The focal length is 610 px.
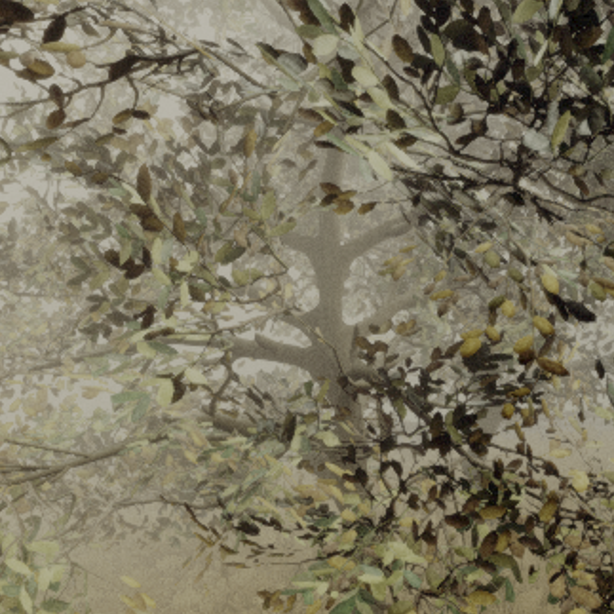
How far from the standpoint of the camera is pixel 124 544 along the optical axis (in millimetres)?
14376

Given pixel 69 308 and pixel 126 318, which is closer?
pixel 126 318

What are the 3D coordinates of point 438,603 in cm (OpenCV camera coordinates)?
(78, 162, 368)

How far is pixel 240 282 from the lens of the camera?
4143 millimetres

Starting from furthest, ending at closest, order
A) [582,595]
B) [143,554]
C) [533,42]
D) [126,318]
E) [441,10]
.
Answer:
[143,554]
[126,318]
[582,595]
[441,10]
[533,42]

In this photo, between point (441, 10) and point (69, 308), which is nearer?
point (441, 10)

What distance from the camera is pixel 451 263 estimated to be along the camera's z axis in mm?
3864

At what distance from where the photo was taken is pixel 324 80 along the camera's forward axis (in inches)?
76.1

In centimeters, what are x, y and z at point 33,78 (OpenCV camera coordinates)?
(-83, -73, 199)

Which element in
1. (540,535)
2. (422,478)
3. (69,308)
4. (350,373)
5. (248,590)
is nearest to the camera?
(422,478)

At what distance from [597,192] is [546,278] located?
4951 millimetres

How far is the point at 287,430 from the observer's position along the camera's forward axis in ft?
14.4

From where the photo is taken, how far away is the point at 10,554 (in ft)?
15.1

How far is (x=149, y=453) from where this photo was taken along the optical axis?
25.6 feet

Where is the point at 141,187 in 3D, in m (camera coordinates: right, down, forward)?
(-0.80, -0.63, 3.20)

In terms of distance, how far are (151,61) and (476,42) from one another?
3.69 feet

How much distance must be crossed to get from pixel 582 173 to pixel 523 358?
826 millimetres

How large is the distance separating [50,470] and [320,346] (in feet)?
10.8

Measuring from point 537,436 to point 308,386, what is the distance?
21.2m

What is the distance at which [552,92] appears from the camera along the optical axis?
2934 mm

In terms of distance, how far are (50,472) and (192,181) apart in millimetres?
2383

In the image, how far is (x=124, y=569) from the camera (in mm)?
13088

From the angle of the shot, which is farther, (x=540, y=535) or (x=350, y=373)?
(x=540, y=535)
